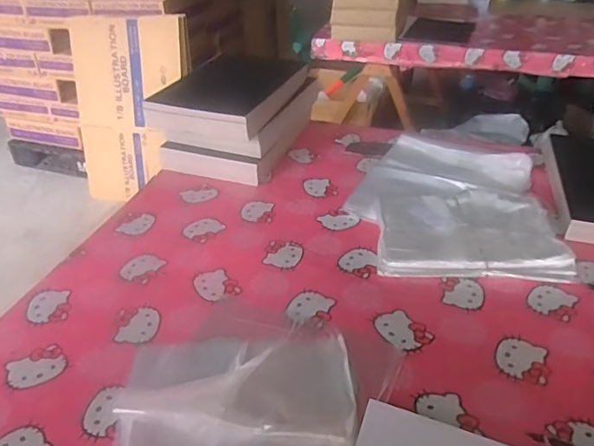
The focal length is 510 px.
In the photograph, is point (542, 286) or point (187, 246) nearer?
point (542, 286)

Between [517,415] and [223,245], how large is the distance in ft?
1.922

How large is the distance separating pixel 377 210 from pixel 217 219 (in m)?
0.341

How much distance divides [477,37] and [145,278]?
2114 mm

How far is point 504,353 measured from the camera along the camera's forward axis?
79.4cm

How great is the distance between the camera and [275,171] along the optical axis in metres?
1.280

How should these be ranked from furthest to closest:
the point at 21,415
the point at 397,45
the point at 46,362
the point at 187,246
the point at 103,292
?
1. the point at 397,45
2. the point at 187,246
3. the point at 103,292
4. the point at 46,362
5. the point at 21,415

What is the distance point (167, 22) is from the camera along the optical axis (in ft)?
8.719

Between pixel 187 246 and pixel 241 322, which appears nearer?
pixel 241 322

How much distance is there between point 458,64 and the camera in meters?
2.331

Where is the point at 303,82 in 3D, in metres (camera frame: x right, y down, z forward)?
(0.016, -0.392, 1.439)

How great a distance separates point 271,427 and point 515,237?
0.595 meters

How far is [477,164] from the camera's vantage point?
50.24 inches

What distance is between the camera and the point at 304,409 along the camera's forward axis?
68.8cm

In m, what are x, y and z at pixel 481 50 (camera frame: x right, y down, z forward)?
(0.783, -0.732, 2.238)

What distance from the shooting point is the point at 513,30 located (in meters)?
2.447

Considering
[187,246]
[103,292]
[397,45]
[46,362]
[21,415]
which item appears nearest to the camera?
[21,415]

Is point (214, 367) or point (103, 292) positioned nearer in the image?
point (214, 367)

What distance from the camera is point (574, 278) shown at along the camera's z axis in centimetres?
93.3

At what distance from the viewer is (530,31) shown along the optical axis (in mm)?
2394

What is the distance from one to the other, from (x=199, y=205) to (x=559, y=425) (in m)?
0.793

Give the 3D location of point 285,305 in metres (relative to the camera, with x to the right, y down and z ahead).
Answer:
(-0.020, 0.139, 0.872)

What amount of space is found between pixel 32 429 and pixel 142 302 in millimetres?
262
